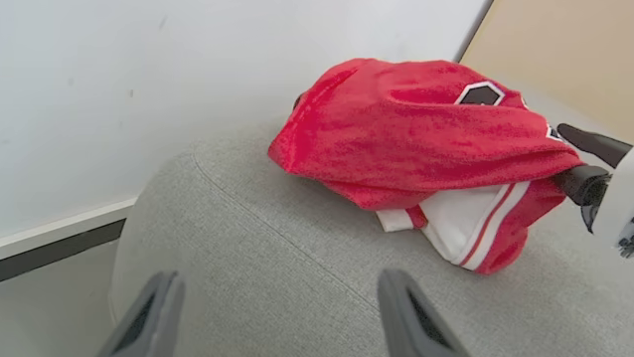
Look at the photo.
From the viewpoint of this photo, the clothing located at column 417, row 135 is 36 centimetres away.
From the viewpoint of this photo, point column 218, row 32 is 73 centimetres away.
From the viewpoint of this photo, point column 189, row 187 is 43 centimetres away.
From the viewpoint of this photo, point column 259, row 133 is 49 centimetres away.
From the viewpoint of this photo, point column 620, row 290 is 45 centimetres away.
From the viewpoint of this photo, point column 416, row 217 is 41 centimetres away.
